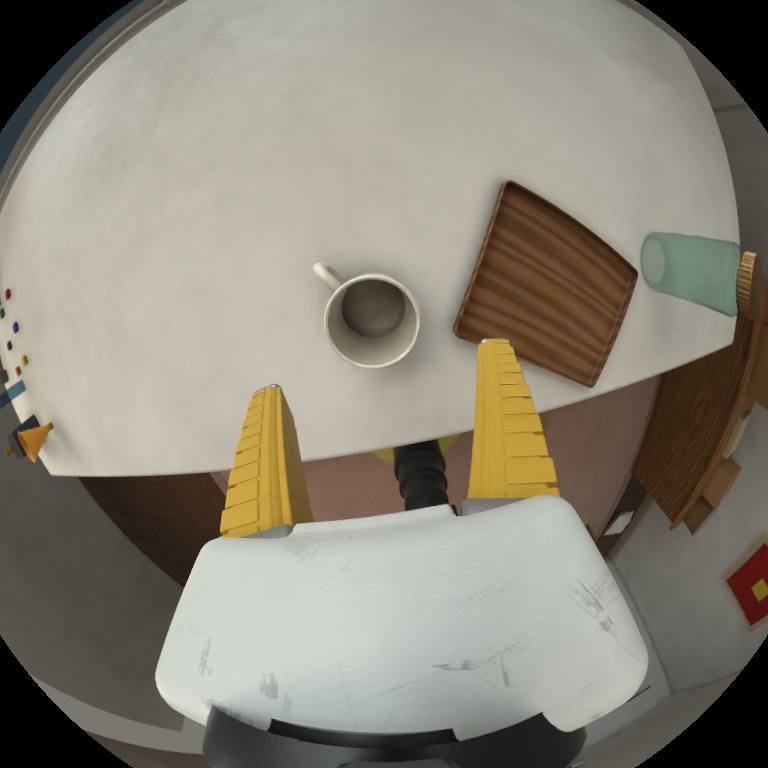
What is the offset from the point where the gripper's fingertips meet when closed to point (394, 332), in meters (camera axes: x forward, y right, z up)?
(0.167, 0.015, 0.062)

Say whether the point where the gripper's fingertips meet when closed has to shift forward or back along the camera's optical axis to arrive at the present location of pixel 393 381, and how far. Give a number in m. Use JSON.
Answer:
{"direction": "forward", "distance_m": 0.211}

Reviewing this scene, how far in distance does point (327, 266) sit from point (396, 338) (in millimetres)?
111

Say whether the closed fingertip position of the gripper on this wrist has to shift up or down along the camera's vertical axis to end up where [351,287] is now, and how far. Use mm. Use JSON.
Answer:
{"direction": "up", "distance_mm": 114}

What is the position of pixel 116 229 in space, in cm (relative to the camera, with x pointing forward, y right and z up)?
(24.8, -43.9, 25.4)

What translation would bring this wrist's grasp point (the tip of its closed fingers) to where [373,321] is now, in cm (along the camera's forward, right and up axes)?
(16.8, -1.1, 7.6)

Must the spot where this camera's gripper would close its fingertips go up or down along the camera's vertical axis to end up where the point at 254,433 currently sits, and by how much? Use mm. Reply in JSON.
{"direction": "down", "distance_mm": 23}

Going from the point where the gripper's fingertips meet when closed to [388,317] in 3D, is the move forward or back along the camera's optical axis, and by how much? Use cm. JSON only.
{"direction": "forward", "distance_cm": 16.6}

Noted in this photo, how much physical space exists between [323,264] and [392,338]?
0.386ft

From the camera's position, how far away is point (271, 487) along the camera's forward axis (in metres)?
0.08

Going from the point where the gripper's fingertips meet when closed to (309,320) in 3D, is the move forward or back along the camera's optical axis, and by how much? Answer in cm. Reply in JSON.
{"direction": "forward", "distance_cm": 17.1}

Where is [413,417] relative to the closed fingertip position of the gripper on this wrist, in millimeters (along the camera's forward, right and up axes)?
(236, 46, -51)

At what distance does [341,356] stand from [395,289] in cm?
11.9

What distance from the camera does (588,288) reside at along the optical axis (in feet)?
1.04

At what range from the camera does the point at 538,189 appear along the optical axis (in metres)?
0.26

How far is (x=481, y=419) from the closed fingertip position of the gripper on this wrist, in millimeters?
86

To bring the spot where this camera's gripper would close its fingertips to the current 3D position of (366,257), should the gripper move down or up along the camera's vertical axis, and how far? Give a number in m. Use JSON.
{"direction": "up", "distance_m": 0.150}

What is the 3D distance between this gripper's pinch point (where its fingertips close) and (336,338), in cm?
12.0

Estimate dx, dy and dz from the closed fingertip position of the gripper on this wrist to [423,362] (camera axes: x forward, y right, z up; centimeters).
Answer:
(20.0, 5.5, 2.7)

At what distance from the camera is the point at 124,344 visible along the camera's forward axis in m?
0.33
